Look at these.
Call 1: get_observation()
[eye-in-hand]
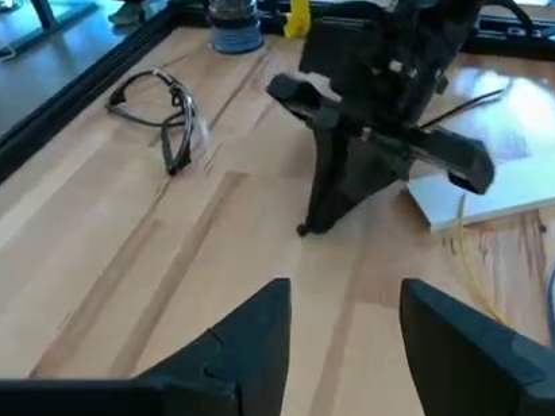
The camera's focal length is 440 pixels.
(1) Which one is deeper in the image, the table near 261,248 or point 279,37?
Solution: Point 279,37.
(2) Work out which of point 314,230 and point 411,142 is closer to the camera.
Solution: Point 411,142.
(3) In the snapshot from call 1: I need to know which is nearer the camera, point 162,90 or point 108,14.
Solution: Point 162,90.
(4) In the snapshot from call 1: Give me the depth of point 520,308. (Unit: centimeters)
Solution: 25.3 cm.
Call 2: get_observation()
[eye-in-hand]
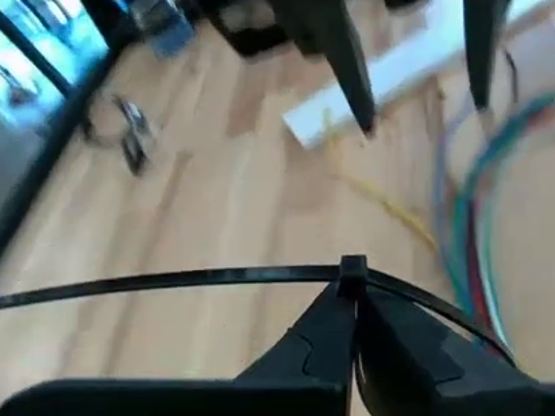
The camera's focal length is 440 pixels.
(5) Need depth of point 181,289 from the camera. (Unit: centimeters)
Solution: 31.6 cm.
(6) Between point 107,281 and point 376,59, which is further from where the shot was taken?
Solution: Point 376,59.
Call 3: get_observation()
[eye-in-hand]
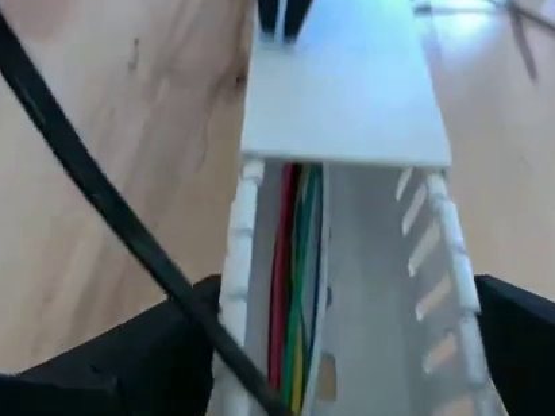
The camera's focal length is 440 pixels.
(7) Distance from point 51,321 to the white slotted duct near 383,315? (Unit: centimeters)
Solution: 9.6 cm.
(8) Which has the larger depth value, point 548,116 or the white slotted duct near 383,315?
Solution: Point 548,116.
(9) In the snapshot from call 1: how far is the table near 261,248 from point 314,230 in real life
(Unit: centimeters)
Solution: 3.9 cm.
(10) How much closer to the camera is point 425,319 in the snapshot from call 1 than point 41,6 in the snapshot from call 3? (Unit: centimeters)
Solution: 13.4 cm.
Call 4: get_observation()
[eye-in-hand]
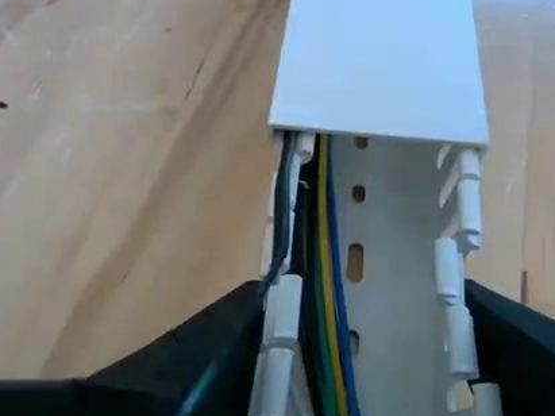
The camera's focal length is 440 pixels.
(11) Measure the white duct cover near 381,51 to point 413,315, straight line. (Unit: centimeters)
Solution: 7.5 cm.
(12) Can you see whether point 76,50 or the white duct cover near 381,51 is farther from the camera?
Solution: Point 76,50.
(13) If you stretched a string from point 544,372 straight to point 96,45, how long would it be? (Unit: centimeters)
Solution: 20.6 cm.
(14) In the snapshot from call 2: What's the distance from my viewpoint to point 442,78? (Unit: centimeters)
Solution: 34.2 cm.
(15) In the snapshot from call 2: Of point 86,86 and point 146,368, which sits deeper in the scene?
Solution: Point 86,86.
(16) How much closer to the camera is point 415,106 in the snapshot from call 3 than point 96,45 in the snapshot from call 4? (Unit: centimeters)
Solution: 9.2 cm.
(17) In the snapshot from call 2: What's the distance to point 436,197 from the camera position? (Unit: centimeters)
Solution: 27.5 cm.
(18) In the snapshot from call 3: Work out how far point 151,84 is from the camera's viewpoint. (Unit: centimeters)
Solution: 19.0 cm.
